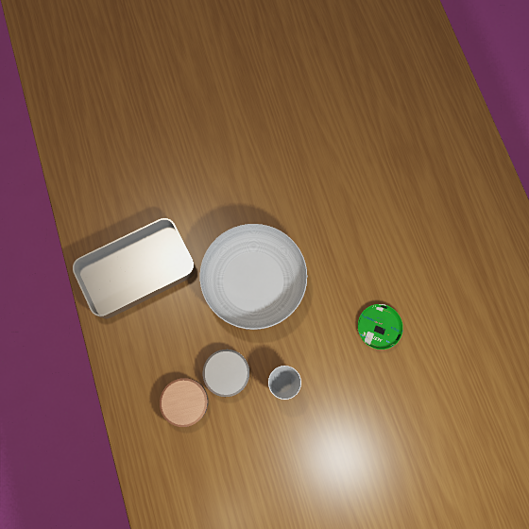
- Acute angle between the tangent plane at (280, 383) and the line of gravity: 90 deg
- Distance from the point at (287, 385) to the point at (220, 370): 13 centimeters
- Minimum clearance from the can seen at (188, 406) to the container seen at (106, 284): 16 centimeters
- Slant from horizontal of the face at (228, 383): 0 deg
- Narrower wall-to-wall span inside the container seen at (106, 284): 12 centimeters
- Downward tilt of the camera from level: 77 deg
